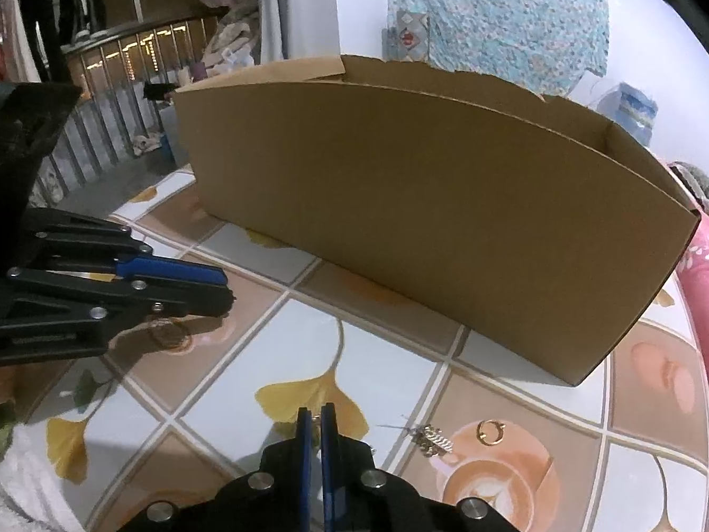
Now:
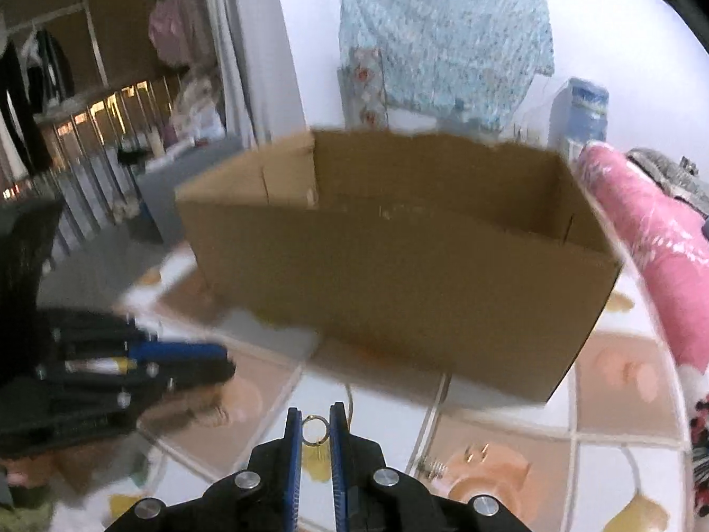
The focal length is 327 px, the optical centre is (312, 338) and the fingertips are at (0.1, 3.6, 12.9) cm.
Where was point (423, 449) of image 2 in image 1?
[425, 414]
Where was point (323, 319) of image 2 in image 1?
[325, 247]
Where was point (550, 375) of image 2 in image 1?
[585, 356]
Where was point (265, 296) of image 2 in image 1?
[263, 216]
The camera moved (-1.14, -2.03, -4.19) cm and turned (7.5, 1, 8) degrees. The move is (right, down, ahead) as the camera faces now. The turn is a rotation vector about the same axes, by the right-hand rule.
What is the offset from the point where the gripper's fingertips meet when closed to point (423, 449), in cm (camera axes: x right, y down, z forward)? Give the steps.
In image 1: (425, 414)
Lens distortion: too large to triangulate
Estimated depth ~ 17.5 cm
Right of the camera ~ 6.5 cm
Down from the camera ~ 6.5 cm
From the fingertips = (right, down, depth) - fingertips = (6.5, 6.5, 17.5) - (0.1, 3.6, 12.9) = (6.4, 2.9, 4.6) cm
If I closed now, would that point be between the fingertips? no
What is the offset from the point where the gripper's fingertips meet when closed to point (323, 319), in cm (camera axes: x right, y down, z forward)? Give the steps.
In image 1: (325, 247)
Lens distortion: too large to triangulate
Estimated depth ~ 23.7 cm
Right of the camera = (x - centre x) * depth / focal length = (323 - 312) * 23.7 / 327 = 0.8 cm
Down from the camera = (y - centre y) * depth / focal length = (319 - 338) * 23.7 / 327 = -1.4 cm
From the fingertips = (right, down, depth) - fingertips = (0.8, -1.4, 23.7) - (0.1, 3.6, 12.9) = (0.7, -5.0, 10.8) cm
If I closed now, would that point be between the fingertips? no
